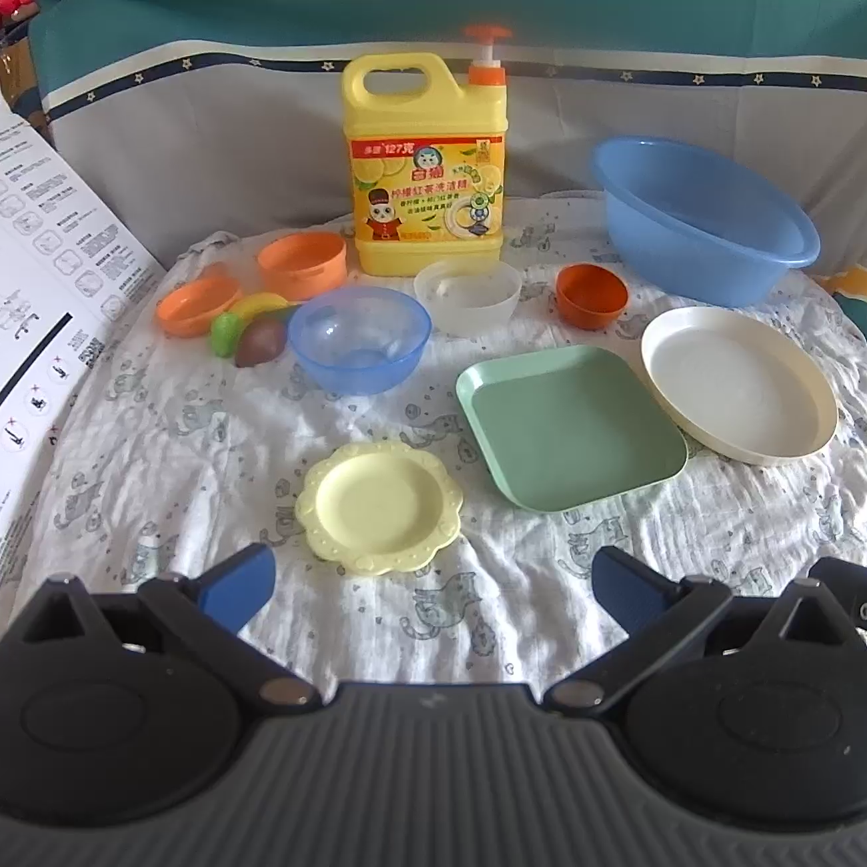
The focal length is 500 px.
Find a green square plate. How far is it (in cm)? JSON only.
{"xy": [569, 427], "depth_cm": 34.1}
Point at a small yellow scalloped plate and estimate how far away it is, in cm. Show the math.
Pixel: (379, 505)
Opposite edges: (295, 515), (463, 501)
Size in pixels = √((463 − 295)² + (515 − 501)²) = 169 px
Actual size ≈ 10.0 cm
Depth = focal length × actual size ÷ size in pixels = 500 × 10.0 ÷ 169 = 29.6 cm
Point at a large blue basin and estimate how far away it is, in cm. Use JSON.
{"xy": [702, 216], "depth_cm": 54.0}
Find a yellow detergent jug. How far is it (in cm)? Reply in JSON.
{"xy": [426, 171], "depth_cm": 40.8}
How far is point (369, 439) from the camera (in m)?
0.338
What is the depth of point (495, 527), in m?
0.288
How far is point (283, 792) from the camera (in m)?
0.042
